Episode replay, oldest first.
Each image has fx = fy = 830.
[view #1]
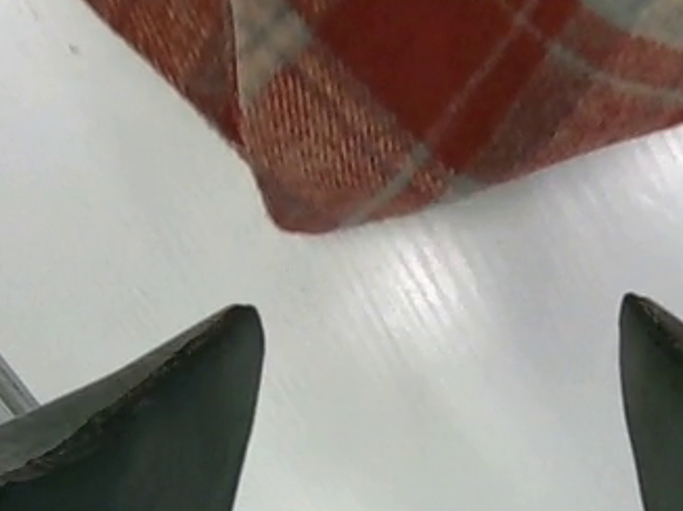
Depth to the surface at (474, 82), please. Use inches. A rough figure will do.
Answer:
8
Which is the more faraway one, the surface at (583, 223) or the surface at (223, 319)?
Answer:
surface at (583, 223)
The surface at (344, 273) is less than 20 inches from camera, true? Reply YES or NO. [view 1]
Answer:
YES
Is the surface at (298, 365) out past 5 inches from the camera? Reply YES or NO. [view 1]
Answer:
YES
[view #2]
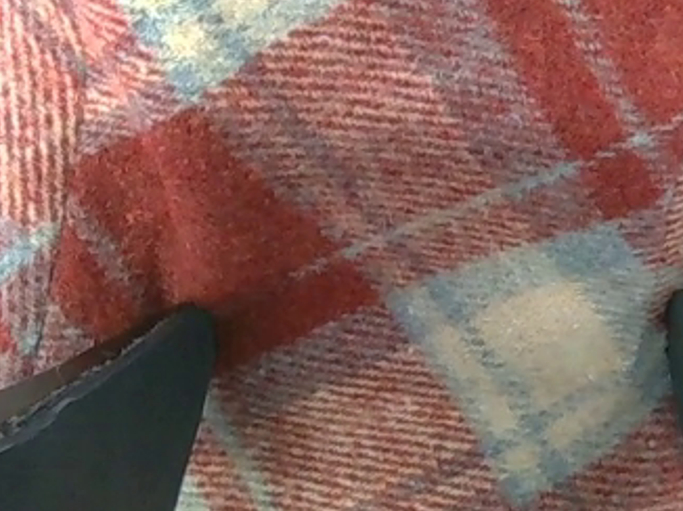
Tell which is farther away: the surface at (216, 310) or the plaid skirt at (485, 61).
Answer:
surface at (216, 310)
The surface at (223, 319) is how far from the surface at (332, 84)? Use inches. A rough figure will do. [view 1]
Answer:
3
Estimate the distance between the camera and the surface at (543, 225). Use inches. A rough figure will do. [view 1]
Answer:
9
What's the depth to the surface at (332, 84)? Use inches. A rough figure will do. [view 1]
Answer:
8
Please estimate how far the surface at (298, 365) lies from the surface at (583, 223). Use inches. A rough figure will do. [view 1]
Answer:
4
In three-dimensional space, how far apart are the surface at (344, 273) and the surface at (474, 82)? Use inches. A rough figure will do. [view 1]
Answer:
3
